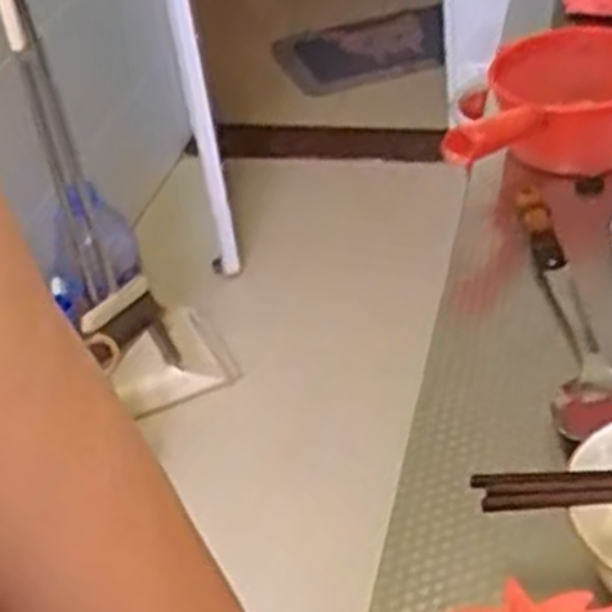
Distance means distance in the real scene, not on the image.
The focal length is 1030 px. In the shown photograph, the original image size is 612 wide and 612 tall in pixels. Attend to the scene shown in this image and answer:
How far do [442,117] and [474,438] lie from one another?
2105 mm

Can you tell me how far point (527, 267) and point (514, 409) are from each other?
184mm

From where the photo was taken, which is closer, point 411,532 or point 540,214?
point 411,532

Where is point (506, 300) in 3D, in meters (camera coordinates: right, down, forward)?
(0.177, -0.005, 0.897)

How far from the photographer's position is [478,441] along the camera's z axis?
2.413 ft

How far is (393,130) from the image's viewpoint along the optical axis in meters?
2.765

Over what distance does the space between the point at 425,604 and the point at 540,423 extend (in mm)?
170

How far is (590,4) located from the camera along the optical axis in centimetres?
122.0

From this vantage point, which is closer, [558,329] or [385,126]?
[558,329]

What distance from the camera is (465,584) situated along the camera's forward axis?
634mm

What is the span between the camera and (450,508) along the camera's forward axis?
67.9cm

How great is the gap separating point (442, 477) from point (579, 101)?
16.17 inches

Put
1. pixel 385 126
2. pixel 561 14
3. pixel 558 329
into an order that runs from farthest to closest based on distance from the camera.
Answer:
1. pixel 385 126
2. pixel 561 14
3. pixel 558 329

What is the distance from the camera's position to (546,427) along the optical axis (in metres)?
0.720

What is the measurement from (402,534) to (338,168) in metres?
2.148

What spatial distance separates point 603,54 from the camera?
993 millimetres

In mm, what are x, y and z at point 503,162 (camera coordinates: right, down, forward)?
(199, -144, 1024)

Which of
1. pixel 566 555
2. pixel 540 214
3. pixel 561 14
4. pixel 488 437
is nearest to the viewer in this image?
pixel 566 555

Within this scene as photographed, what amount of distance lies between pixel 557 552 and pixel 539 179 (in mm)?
466

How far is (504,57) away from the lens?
1037 mm

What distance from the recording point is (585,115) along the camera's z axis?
946mm

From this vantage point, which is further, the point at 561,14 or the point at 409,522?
the point at 561,14

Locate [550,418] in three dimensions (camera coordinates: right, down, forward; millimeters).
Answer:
(172, 79, 719)
